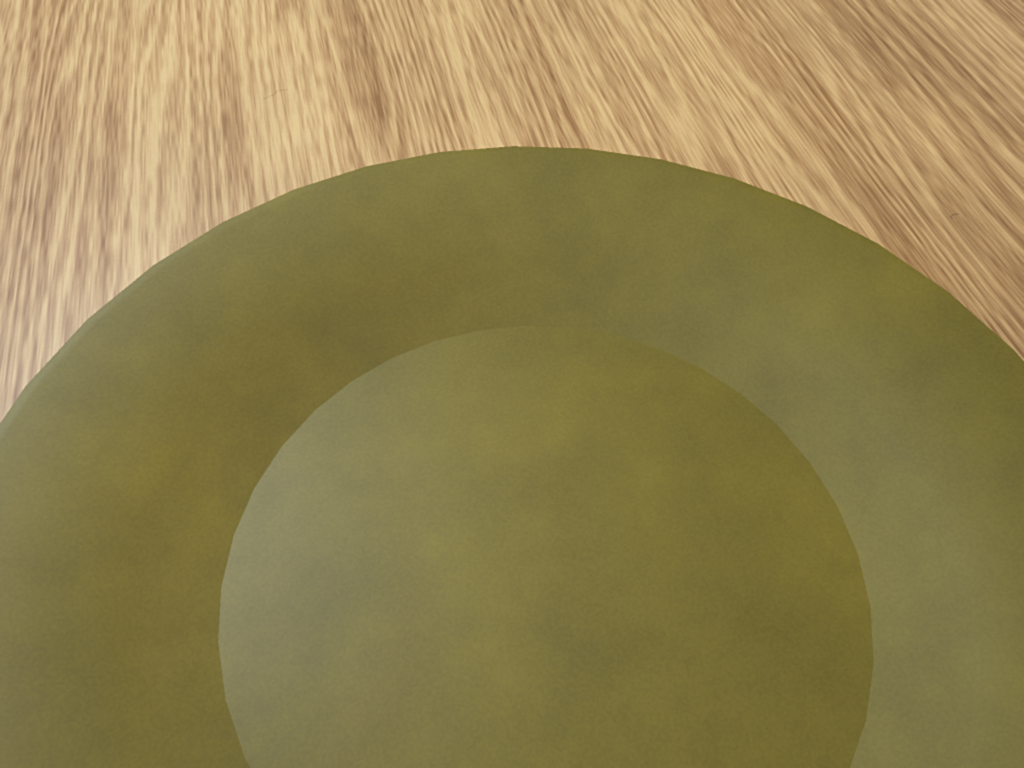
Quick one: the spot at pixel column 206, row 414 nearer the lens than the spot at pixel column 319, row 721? no
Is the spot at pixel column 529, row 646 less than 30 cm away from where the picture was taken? yes
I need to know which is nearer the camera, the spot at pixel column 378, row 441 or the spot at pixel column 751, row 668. the spot at pixel column 751, row 668
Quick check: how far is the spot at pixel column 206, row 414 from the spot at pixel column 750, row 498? 14 cm
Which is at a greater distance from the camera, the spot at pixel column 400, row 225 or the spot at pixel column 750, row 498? the spot at pixel column 400, row 225
